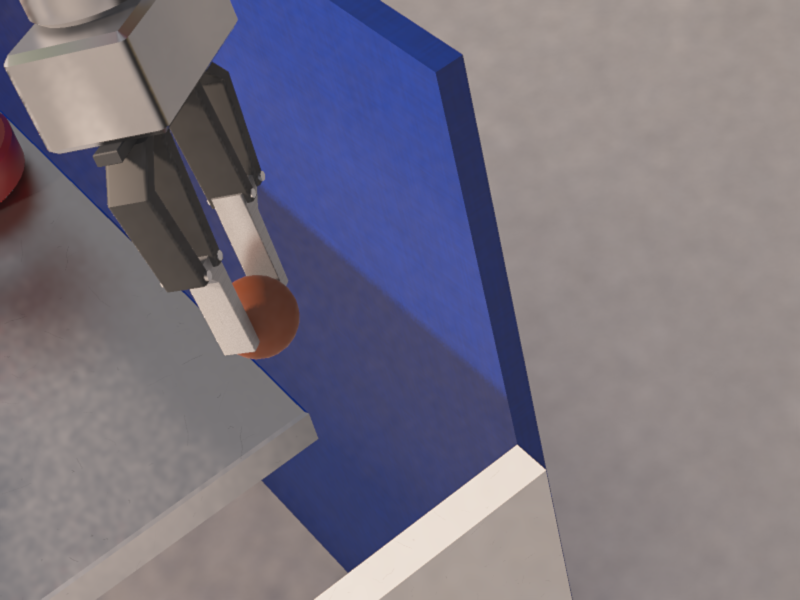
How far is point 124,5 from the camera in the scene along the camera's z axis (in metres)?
0.616

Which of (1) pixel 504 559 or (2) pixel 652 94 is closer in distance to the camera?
(1) pixel 504 559

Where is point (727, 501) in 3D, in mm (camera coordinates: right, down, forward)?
(398, 245, 1885)

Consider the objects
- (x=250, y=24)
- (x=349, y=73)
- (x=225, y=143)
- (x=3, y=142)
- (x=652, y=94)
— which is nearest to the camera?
(x=225, y=143)

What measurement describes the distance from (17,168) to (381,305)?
0.959ft

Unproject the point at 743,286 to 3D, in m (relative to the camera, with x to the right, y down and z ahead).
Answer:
(0.467, -0.018, 2.110)

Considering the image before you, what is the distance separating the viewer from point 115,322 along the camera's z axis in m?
1.050

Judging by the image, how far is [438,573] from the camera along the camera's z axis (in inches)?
26.97

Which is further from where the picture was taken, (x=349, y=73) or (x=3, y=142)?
(x=3, y=142)

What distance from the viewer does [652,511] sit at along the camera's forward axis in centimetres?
189.6

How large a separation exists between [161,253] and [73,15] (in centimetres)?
10.6

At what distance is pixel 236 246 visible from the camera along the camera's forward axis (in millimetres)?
734

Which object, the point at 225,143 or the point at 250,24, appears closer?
the point at 225,143

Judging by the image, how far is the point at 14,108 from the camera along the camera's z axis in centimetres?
195.6

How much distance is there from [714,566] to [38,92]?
54.06 inches

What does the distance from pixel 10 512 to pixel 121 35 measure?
1.469 ft

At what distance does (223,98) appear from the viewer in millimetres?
713

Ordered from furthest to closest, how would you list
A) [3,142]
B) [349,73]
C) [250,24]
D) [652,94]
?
[652,94]
[3,142]
[250,24]
[349,73]

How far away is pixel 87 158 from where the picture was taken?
176.6 centimetres

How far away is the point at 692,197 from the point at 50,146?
1705 mm

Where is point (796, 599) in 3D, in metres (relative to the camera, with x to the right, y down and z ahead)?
(0.455, 0.344, 1.780)

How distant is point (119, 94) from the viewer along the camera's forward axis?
0.611 m

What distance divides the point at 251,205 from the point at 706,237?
1.544 metres
